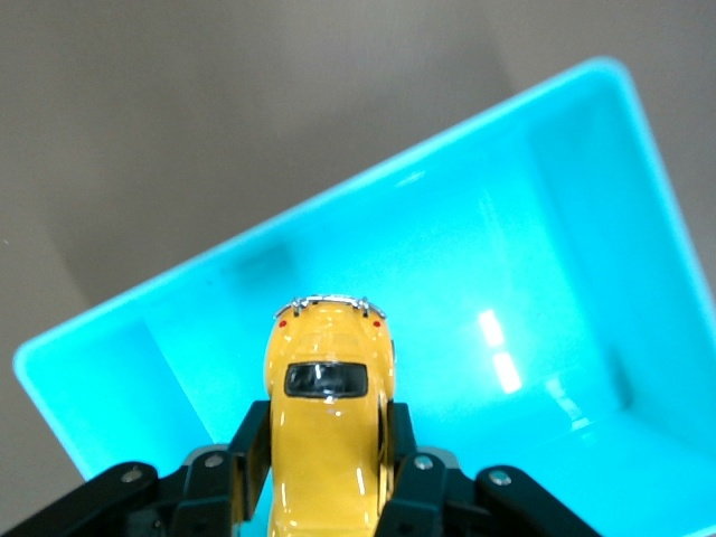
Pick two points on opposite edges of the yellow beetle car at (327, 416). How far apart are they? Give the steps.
Physical span ≈ 3.7 cm
Opposite edges: (271, 416), (386, 416)
Span in the image = 386 − 271 = 115 px
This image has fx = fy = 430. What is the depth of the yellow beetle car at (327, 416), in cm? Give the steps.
Depth = focal length × physical span ÷ span in the image = 430 × 3.7 ÷ 115 = 13.8 cm
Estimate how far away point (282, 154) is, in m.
0.291
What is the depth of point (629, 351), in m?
0.285
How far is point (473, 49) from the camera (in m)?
0.278
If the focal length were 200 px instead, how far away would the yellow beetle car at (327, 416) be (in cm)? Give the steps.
Depth = focal length × physical span ÷ span in the image = 200 × 3.7 ÷ 115 = 6.4 cm
